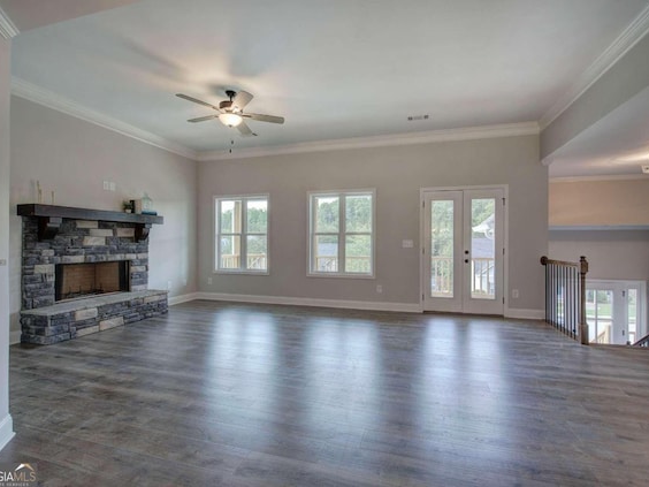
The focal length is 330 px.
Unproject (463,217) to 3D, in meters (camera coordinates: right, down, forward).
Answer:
(2.31, -0.44, 5.39)

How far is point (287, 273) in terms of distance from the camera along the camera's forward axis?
635 centimetres

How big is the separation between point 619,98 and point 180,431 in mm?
4522

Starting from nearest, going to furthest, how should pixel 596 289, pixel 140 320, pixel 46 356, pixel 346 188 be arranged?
pixel 46 356 → pixel 140 320 → pixel 346 188 → pixel 596 289

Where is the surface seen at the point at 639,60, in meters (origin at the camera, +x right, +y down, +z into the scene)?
(2.64, -1.53, 2.68)

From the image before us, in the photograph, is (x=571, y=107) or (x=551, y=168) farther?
(x=551, y=168)

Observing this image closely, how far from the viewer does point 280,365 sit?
126 inches

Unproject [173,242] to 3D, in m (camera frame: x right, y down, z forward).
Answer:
(-2.88, -0.02, 6.37)

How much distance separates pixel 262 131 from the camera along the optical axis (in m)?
5.61

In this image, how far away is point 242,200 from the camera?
6.75 meters

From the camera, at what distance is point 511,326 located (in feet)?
15.1

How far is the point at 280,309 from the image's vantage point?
5873 millimetres

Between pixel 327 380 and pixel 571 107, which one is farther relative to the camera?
pixel 571 107

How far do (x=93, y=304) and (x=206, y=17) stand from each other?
151 inches

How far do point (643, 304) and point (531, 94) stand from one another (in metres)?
6.56

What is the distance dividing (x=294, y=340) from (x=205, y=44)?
3243 millimetres

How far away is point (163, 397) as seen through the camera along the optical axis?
2.55m

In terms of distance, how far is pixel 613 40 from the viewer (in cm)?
285

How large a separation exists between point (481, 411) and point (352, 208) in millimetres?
4223

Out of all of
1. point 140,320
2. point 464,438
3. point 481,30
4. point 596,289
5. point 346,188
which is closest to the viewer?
point 464,438

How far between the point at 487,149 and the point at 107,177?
19.7 feet

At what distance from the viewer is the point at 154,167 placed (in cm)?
593

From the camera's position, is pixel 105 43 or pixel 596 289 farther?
pixel 596 289
